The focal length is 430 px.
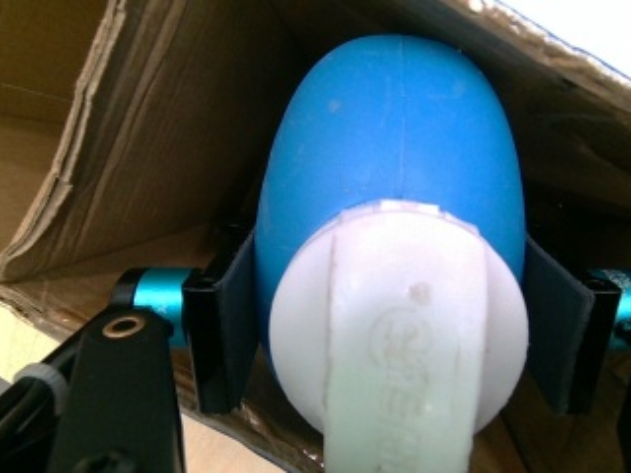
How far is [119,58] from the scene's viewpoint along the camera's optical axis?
87 millimetres

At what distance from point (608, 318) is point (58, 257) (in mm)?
119

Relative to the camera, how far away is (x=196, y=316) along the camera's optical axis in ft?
0.25

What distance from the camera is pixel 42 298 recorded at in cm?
9.9

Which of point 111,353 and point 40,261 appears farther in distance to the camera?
point 40,261

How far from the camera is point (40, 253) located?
9.9 centimetres

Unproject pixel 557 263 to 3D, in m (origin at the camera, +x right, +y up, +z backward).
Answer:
(0.048, -0.005, -0.081)

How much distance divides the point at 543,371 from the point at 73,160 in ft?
0.35

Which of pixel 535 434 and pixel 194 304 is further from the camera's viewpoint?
pixel 535 434

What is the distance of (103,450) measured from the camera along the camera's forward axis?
51 millimetres

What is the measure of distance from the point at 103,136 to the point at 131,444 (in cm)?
6.9

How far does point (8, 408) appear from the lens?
6.4 centimetres

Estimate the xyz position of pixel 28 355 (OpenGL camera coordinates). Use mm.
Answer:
(-203, -85, -316)

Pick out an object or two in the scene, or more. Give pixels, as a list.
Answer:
- blue bottle (389,148)

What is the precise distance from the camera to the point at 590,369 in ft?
0.24

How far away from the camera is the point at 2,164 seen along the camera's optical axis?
0.503ft

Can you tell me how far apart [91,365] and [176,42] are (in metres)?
0.08

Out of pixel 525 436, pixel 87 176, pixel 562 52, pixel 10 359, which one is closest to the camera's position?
pixel 562 52
